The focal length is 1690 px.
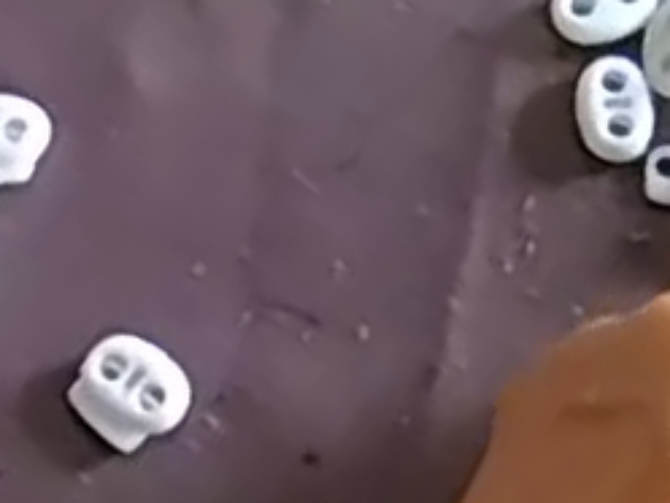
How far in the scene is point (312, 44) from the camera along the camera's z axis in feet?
1.183

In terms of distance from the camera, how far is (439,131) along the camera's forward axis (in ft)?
1.148

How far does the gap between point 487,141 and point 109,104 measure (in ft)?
0.263

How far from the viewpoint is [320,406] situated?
0.332 m

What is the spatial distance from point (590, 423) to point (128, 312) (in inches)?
4.63

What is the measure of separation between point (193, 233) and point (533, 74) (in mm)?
78

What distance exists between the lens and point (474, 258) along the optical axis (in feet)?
1.112

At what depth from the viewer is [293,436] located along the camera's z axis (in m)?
0.330

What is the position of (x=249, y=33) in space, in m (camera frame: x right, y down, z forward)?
(-0.018, -0.047, 0.364)

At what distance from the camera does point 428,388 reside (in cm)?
33.1

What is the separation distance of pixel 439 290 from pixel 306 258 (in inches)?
1.10

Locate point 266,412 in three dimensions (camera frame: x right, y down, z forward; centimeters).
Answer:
(-1.3, 3.1, 33.3)

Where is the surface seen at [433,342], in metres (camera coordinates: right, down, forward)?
(0.019, 0.018, 0.334)

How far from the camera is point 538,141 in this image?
0.346 metres

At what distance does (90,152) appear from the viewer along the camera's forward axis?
0.357 metres

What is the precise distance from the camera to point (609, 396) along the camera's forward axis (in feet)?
0.852

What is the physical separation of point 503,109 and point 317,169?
41 mm

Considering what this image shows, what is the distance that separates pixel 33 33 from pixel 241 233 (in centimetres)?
6.6
